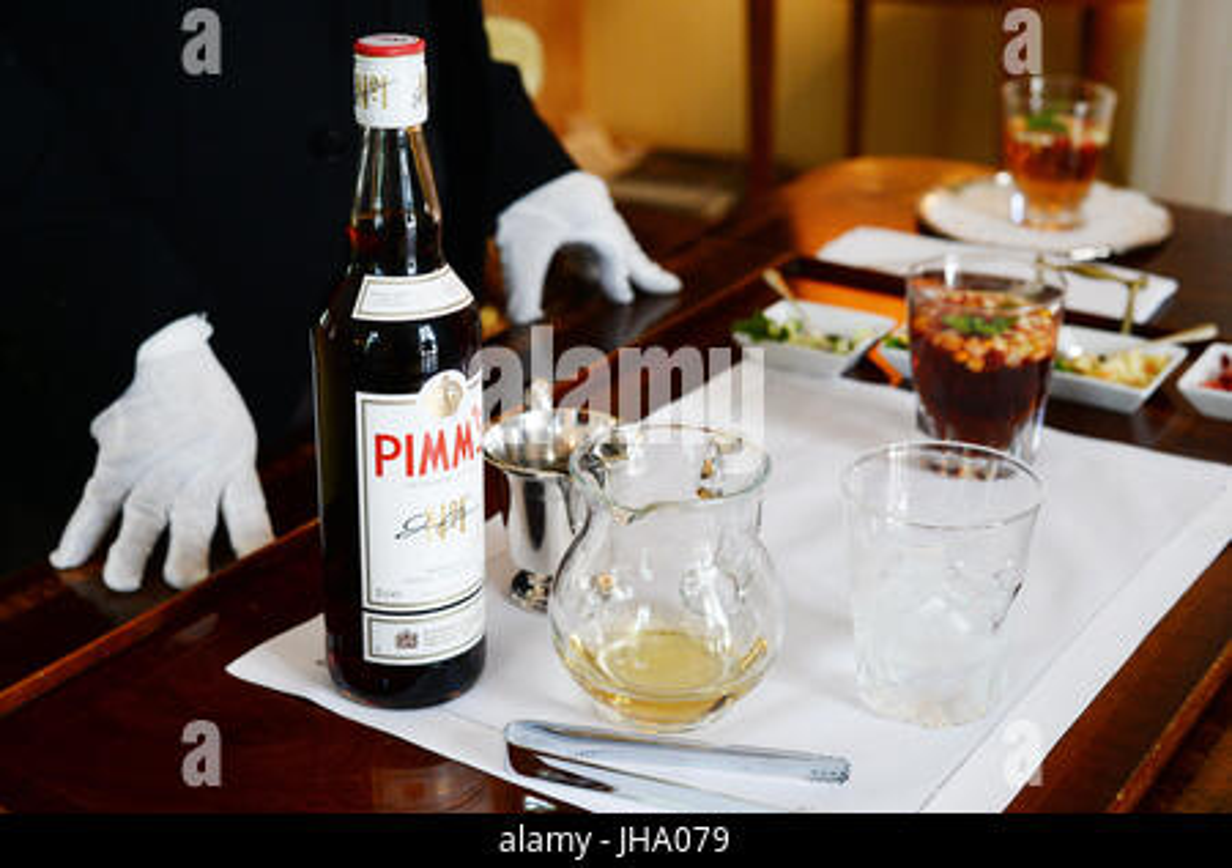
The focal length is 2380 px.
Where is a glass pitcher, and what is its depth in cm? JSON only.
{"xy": [666, 576], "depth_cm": 98.8}
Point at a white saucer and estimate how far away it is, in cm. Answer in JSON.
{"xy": [1085, 242], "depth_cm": 162.7}
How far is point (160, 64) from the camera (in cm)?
141.6
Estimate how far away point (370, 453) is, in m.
0.951
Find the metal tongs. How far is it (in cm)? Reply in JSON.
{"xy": [658, 751], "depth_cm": 95.7}
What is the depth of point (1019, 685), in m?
1.013
